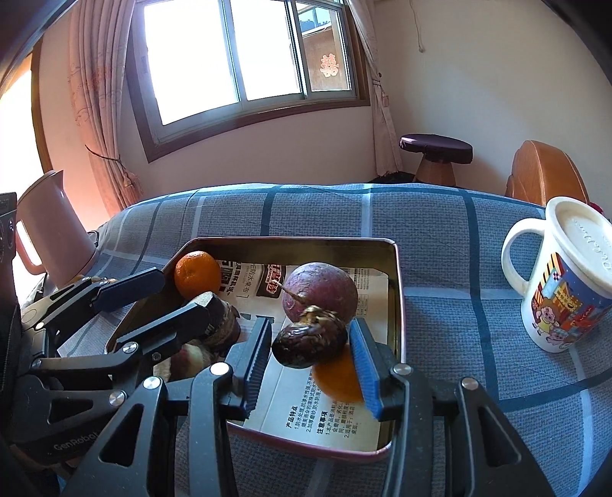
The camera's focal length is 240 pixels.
For a 4 centimetres opening, is the dark fruit at (317, 337) narrow enough?
yes
How long is the dark fruit at (317, 337) in reality?
~3.5 centimetres
What is the depth value of the dark fruit at (317, 337)?
~10.3 centimetres
